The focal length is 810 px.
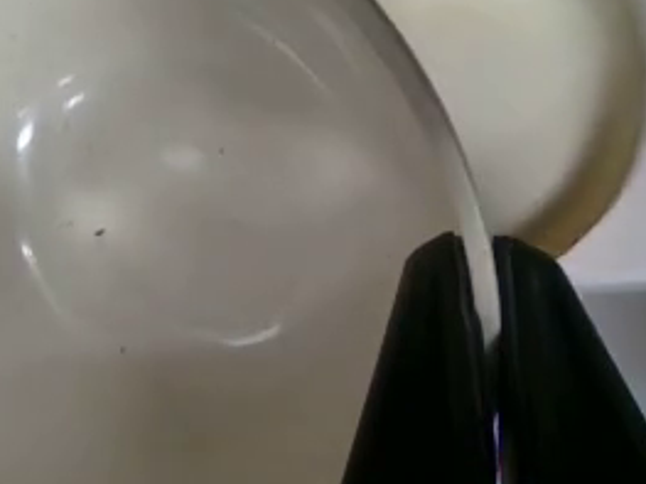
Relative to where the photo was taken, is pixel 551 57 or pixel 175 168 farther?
pixel 551 57

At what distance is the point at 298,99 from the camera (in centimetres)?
17.0

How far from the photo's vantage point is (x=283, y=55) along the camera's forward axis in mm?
165

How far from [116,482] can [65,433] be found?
0.058 ft

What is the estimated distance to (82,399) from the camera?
0.20 meters

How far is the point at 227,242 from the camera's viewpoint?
0.637 ft

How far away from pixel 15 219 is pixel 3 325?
26 mm

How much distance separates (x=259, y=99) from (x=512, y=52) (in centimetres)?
11.8

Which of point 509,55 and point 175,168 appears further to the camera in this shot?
point 509,55

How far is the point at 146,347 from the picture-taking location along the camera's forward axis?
20.3cm

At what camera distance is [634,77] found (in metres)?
0.25

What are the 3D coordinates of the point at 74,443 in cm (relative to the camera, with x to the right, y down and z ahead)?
(-5.8, 4.8, 19.8)

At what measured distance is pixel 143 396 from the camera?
0.20 metres

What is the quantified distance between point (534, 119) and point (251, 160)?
11.2cm

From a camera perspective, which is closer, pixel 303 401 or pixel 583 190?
pixel 303 401

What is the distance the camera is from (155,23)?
0.17 metres

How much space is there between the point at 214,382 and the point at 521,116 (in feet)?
0.43

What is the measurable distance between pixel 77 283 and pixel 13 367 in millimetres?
25

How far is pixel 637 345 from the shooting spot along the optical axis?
0.52m

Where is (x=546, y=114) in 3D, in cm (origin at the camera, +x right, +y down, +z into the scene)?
(7.2, -4.1, 25.5)

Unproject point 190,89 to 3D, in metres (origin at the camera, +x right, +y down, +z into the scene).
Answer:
(-0.028, -0.033, 0.183)
